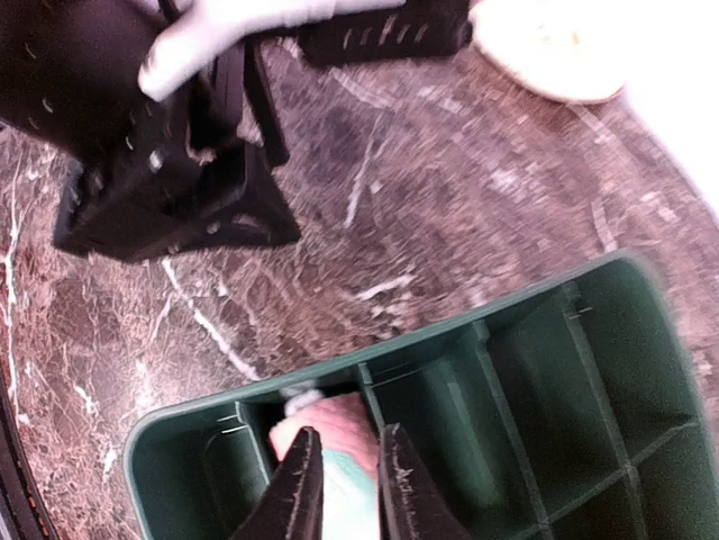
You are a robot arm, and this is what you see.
The distance between the lens and point (602, 236) is 0.288 m.
Of point (470, 433) and point (646, 277), the more remote from the camera is point (470, 433).
From the lens, point (502, 32) is about 0.382 m away.
The distance from the camera to point (485, 133) is 0.325 m.
Comparing point (604, 515) with point (81, 423), the nearer to the camera is point (604, 515).
As the crow flies, point (646, 277) to point (81, 423) is 0.394 m.
